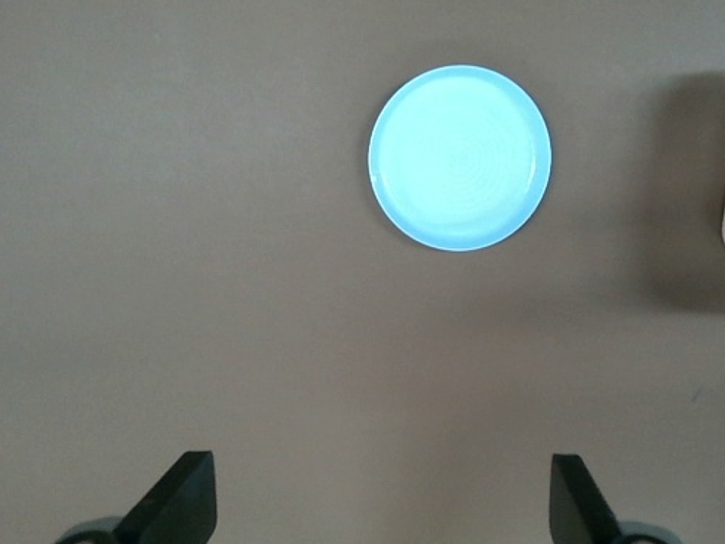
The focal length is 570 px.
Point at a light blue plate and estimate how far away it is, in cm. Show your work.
Pixel: (461, 140)
Edge pixels: (460, 66), (460, 250)
Size in pixels = 250 - 66 = 184 px
Real size: about 18.5 cm
Depth = focal length * real size / size in pixels = 570 * 18.5 / 184 = 57.3 cm
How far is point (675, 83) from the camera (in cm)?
58.7
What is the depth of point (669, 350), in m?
0.641
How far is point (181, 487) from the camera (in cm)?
13.0
